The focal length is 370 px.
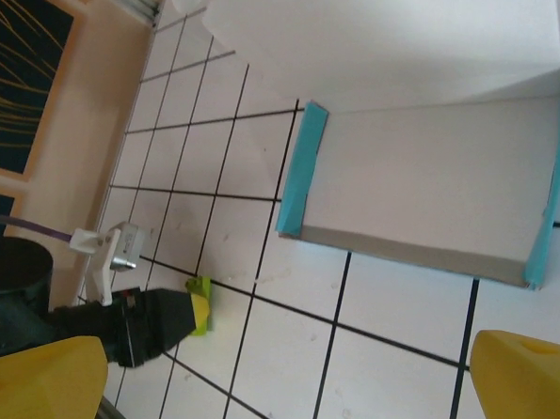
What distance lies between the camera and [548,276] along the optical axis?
22.4 centimetres

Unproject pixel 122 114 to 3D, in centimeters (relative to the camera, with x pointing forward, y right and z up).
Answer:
(76.3, -32.4, 19.6)

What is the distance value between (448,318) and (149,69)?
642 millimetres

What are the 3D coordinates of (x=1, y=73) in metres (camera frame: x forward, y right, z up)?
(0.617, -0.466, 0.227)

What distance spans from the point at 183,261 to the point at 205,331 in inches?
4.03

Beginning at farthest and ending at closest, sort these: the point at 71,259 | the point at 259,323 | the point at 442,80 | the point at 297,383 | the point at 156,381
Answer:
the point at 71,259 > the point at 156,381 > the point at 259,323 > the point at 297,383 > the point at 442,80

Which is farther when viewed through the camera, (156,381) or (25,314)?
(156,381)

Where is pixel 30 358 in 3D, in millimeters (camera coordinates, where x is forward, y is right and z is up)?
(77, -53, -32)

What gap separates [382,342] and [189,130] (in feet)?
1.282

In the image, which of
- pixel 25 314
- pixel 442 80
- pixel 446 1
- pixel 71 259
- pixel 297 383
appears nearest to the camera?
pixel 446 1

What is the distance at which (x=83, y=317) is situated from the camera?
30.7 centimetres

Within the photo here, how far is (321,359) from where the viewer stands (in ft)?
1.011

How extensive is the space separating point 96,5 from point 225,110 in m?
0.449

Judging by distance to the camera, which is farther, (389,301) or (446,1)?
(389,301)

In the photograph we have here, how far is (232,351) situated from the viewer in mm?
374

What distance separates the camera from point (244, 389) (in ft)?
1.156

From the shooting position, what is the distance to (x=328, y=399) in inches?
11.62

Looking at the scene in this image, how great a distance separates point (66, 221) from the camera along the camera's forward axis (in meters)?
0.704

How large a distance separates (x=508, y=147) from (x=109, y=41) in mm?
750

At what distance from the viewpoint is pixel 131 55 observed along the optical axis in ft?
2.523

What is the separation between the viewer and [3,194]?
0.631 meters

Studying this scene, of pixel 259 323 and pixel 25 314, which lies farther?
pixel 259 323

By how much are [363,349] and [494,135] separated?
185 millimetres
